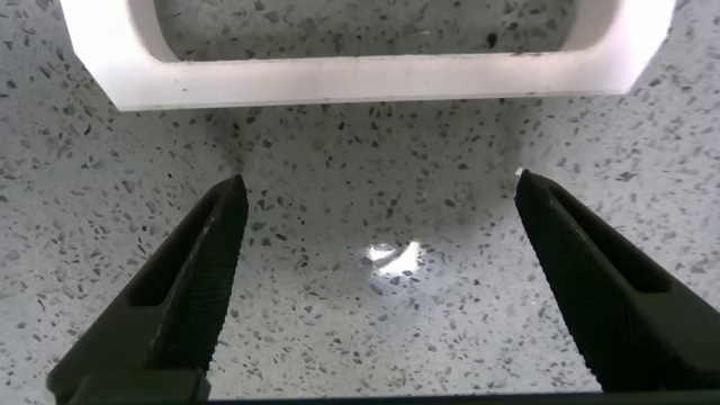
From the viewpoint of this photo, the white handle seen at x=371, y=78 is 9.1 cm away.
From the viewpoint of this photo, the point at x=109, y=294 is 13.9 cm away.
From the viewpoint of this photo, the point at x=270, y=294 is 14.2 cm away.
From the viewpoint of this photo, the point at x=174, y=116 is 12.2 cm away.
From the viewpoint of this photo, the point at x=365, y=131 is 12.7 cm away.
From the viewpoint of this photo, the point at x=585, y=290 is 8.4 cm away.
